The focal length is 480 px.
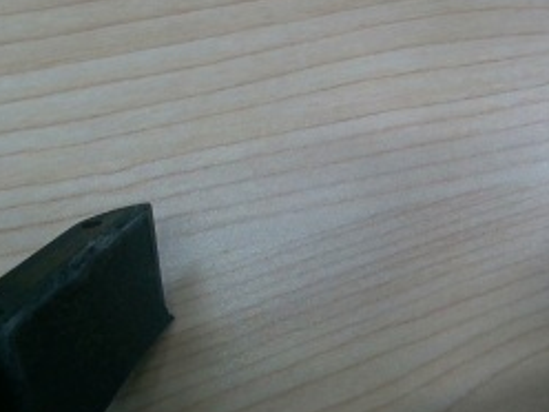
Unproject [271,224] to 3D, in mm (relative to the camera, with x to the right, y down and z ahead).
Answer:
(0, 4, 105)

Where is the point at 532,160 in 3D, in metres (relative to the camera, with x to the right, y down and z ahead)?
(0.060, -0.011, 0.104)

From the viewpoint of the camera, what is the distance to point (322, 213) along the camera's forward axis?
0.105 m

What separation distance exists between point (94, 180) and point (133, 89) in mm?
26

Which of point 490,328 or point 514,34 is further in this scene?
point 514,34

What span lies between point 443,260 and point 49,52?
0.112 m

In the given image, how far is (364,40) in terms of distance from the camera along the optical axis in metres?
0.124

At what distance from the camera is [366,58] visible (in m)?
0.122

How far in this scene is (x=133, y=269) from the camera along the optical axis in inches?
3.14

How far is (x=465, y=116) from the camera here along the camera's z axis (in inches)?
4.37

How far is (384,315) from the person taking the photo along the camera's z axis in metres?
0.094

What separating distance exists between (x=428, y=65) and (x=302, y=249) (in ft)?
0.191

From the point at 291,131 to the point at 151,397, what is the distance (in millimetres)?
63

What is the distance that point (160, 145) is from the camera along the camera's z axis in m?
0.118

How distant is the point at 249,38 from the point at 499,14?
0.068m

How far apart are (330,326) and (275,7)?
3.44 inches

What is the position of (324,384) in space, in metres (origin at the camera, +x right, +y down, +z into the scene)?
(0.010, 0.034, 0.090)

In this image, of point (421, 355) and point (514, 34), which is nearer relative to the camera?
point (421, 355)

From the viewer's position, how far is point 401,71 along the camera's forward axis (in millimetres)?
119

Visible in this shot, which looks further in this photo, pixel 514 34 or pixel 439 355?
pixel 514 34

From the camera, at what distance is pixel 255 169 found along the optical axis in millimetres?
112
